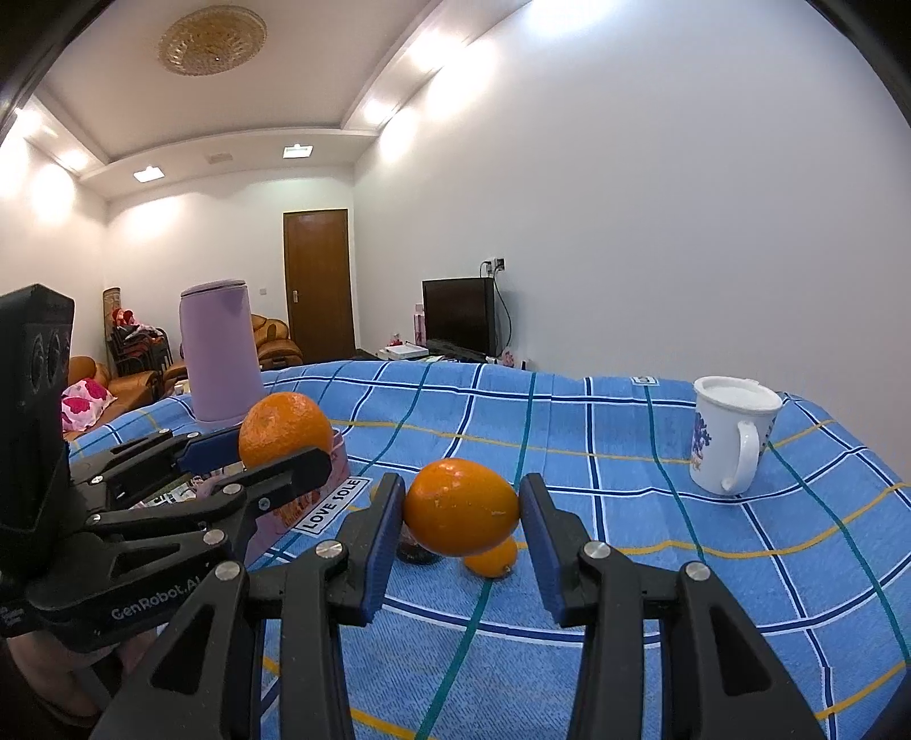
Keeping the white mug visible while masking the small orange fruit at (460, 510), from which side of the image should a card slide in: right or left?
left
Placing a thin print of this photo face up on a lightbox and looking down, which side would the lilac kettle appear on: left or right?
left
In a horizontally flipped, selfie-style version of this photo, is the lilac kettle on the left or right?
right
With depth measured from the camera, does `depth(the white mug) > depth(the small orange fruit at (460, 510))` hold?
yes
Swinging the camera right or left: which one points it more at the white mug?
right
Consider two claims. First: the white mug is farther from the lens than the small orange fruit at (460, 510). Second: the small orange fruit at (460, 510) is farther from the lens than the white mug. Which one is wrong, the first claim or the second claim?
the second claim
